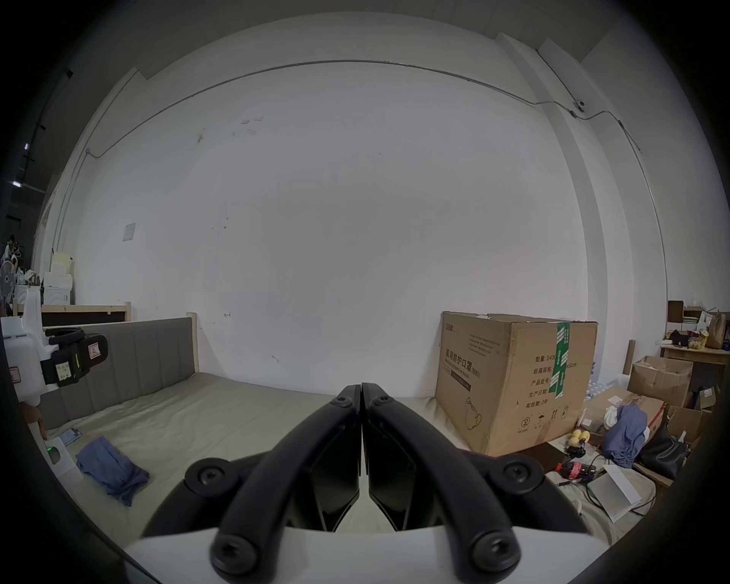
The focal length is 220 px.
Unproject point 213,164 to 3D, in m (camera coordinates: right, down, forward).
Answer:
(-1.138, -0.967, 1.171)

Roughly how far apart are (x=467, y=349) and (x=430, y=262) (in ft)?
1.761

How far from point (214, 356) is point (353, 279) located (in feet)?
3.369

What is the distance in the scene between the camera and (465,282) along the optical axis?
1.174m

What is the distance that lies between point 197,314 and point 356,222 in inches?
46.67

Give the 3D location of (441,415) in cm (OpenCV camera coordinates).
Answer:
(37.0, 59.5, 90.1)

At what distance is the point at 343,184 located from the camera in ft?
3.872

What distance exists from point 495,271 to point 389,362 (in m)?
0.847

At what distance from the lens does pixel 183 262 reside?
3.758 feet

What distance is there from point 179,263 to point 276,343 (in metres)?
0.941

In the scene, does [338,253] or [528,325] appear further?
[338,253]

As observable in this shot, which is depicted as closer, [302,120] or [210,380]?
[210,380]

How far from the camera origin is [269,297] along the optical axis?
1154mm

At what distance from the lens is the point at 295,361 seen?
1144 mm

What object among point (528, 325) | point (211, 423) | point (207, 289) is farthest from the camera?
point (207, 289)

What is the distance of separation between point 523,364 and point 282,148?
5.662 ft

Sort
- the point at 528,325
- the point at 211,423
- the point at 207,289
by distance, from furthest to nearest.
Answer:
the point at 207,289 > the point at 211,423 > the point at 528,325

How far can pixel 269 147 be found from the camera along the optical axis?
1.183 meters

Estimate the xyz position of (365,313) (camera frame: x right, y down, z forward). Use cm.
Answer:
(-0.1, 11.0, 116.2)

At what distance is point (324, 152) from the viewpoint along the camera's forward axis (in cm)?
118.6

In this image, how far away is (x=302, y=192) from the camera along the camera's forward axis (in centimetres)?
117.5

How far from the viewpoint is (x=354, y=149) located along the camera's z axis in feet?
3.899

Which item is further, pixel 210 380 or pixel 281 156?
pixel 281 156
